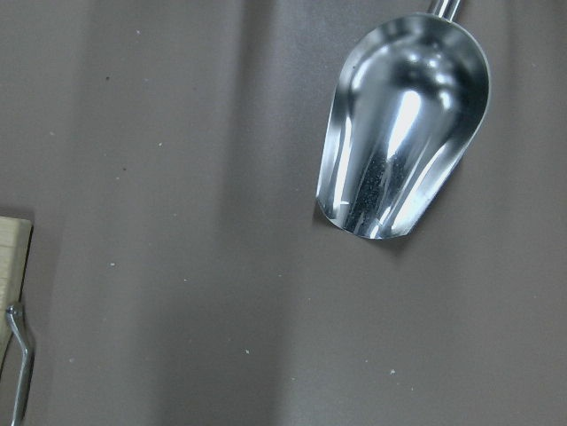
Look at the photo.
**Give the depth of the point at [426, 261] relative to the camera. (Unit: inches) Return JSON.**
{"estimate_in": 11.6}

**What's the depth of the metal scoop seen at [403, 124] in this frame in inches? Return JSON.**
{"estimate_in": 11.0}

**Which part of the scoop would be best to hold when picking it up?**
Its handle

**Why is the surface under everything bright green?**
The surface isn't bright green; it's a dull brownish grey.

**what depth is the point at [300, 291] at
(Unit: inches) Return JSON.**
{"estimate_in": 11.7}

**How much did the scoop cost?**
The photo doesn't show what the scoop cost, so I can't tell.

